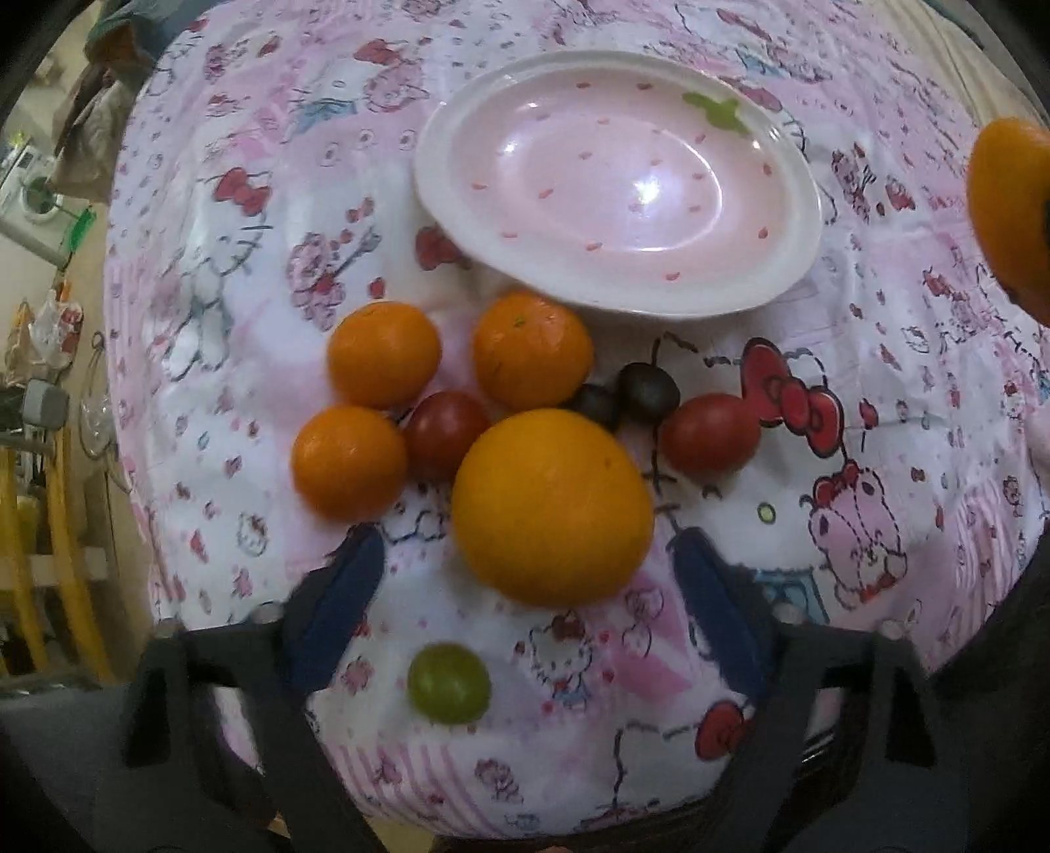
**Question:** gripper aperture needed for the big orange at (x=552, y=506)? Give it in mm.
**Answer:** about 59 millimeters

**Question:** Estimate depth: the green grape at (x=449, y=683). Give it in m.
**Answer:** about 0.11 meters

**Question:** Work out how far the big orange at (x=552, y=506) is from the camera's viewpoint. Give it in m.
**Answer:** about 0.10 meters

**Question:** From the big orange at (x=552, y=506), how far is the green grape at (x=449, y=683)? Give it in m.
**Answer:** about 0.07 meters

